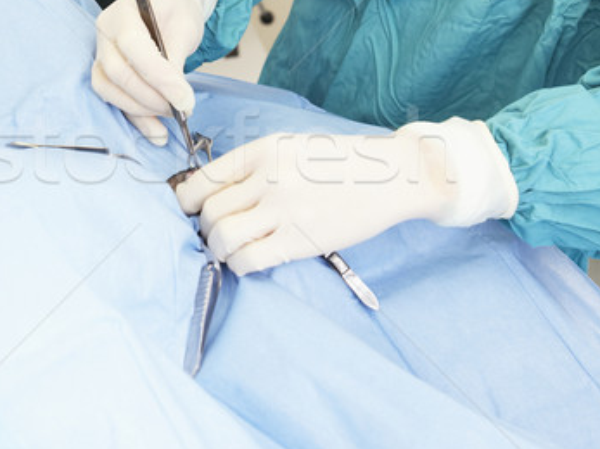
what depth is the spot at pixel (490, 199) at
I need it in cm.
82.3 centimetres

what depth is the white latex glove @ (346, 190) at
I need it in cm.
83.0 centimetres

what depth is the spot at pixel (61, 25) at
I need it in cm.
88.1 centimetres

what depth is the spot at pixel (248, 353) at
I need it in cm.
73.4 centimetres

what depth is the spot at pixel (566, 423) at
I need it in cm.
77.2 centimetres

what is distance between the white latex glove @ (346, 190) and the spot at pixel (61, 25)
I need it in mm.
229 millimetres

